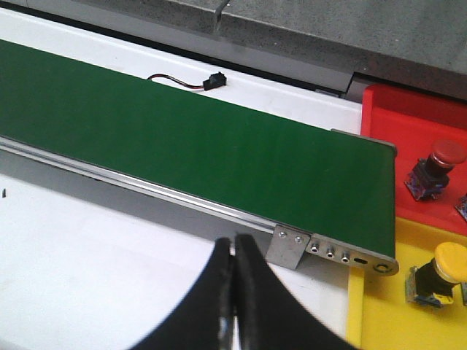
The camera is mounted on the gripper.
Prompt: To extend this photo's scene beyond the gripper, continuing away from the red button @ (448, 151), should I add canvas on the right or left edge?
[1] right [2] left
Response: [2] left

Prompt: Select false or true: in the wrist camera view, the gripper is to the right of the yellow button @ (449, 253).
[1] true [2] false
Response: [2] false

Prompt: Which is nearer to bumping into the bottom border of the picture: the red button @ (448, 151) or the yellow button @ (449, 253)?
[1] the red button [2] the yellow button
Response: [2] the yellow button

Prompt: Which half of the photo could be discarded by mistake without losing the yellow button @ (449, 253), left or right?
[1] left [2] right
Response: [1] left

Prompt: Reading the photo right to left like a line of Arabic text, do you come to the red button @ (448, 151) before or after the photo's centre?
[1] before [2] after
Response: [1] before

